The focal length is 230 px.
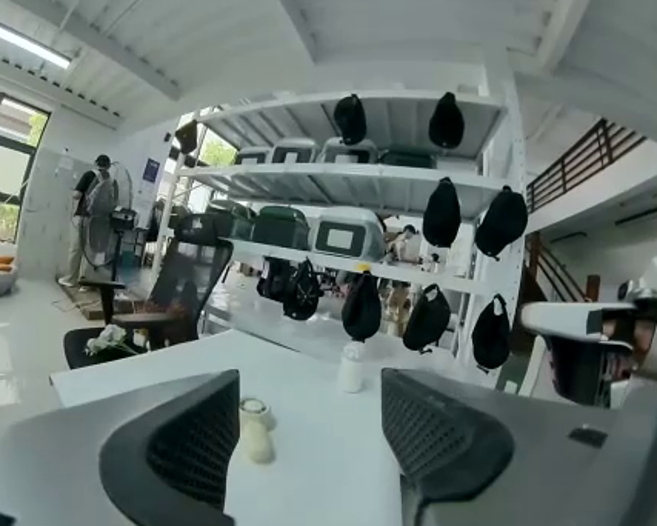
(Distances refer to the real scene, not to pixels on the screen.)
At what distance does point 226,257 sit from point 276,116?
1.070 metres

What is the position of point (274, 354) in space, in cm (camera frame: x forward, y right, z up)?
(78.8, -19.0, -33.1)

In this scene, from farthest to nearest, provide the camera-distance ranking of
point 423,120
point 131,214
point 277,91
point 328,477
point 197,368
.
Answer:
point 277,91
point 131,214
point 423,120
point 197,368
point 328,477

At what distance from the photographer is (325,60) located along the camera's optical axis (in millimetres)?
1890

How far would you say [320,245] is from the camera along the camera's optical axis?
1.172 metres

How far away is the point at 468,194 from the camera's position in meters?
1.017

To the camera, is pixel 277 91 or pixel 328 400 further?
pixel 277 91

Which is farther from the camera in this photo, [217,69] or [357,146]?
[217,69]

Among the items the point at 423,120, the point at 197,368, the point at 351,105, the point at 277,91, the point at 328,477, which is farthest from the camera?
the point at 277,91

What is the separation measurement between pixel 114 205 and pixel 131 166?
13.034ft

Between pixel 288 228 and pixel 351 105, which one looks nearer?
pixel 351 105

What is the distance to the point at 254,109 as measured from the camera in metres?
1.353

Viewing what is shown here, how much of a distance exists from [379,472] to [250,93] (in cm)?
326.1

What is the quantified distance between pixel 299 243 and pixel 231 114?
110.5 centimetres

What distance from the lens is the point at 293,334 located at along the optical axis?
1130 mm

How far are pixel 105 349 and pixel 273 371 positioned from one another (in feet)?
2.582

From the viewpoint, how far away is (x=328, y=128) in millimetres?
1512

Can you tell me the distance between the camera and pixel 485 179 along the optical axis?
2.935 ft

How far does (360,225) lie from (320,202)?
2.710ft

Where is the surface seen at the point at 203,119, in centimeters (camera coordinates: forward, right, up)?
(150.0, -96.1, 114.0)

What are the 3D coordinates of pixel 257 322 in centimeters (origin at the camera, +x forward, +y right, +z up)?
(119.5, -37.9, -32.2)

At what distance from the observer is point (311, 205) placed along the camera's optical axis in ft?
6.107

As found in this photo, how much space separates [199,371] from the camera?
52.6 cm
